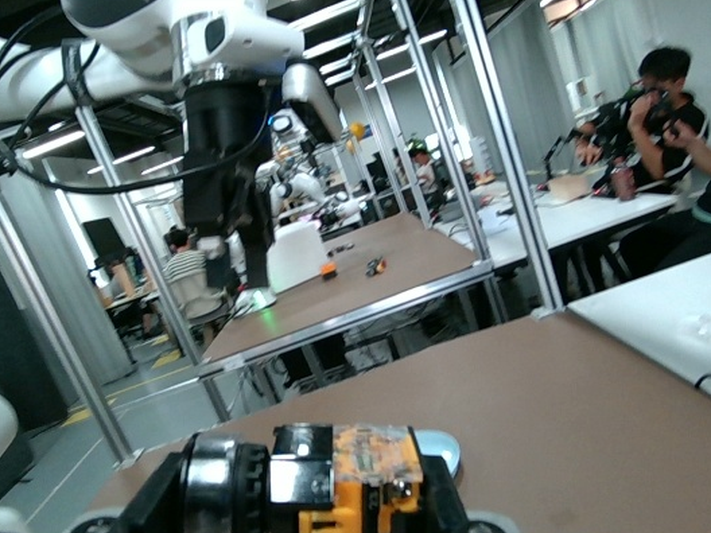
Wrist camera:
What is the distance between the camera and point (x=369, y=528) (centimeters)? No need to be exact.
13 cm
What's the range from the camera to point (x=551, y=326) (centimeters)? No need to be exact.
119 cm
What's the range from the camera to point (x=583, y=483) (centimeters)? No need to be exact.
68 cm
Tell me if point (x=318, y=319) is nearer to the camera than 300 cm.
Yep
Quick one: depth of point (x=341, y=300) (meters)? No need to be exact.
2.18 m
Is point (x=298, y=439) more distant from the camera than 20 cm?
Nope
